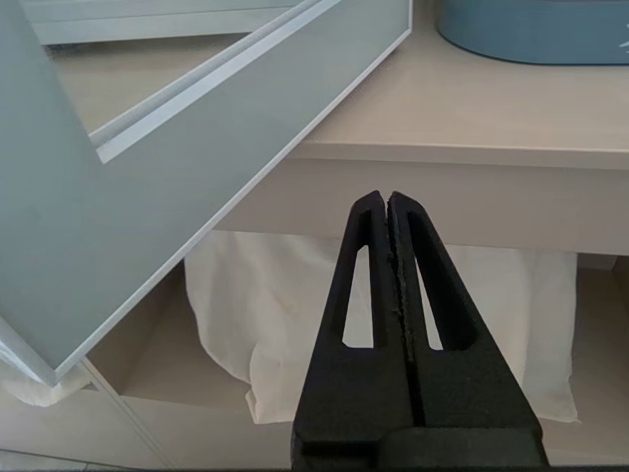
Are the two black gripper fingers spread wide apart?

No, they're closed together.

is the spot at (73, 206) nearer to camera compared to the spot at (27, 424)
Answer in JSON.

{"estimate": true}

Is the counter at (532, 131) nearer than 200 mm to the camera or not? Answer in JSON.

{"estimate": false}

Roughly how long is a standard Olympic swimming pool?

50 metres

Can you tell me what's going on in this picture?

A closed black gripper points toward a pale cabinet or shelf with white cloth in its open lower compartment, with a tilted grey panel with white edges on the left and part of a blue container on top.

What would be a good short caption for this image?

Black gripper facing a pale storage unit

